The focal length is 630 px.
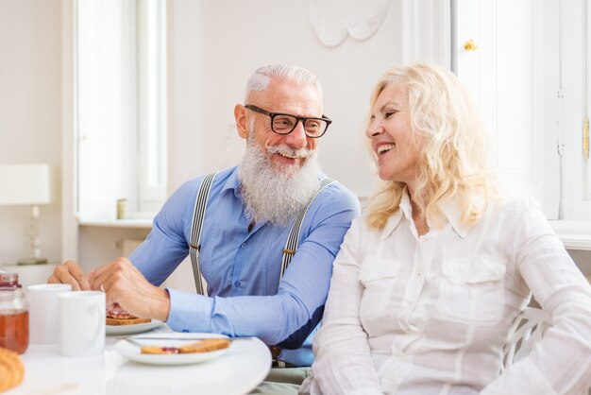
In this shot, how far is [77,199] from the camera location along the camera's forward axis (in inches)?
171

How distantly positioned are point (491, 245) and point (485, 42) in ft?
4.09

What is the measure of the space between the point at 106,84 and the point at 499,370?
3.66 m

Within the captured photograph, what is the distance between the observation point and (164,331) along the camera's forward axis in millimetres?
1539

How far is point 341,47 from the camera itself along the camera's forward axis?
2.78m

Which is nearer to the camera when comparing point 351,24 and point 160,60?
point 351,24

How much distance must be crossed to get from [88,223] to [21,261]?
664 millimetres

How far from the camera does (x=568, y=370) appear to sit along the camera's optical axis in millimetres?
1276

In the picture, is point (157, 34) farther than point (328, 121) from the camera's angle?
Yes

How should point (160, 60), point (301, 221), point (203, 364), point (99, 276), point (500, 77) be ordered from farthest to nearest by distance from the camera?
point (160, 60) → point (500, 77) → point (301, 221) → point (99, 276) → point (203, 364)

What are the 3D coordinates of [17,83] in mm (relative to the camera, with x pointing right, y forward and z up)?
(-2159, 4883, 883)

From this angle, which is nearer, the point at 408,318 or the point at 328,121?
the point at 408,318

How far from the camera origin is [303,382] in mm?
1720

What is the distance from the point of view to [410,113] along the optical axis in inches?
67.1

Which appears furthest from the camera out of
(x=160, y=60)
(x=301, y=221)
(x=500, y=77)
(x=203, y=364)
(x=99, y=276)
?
(x=160, y=60)

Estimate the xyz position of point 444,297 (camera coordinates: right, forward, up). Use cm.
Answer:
(36, 152, -24)

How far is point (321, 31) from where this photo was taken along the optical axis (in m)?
2.84

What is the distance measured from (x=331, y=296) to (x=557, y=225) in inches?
44.6

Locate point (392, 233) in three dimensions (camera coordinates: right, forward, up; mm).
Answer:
(261, 1696, -98)

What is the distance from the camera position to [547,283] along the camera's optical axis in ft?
4.46

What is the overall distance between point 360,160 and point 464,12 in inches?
28.3

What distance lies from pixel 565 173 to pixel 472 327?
119 cm

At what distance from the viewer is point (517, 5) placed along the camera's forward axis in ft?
8.21
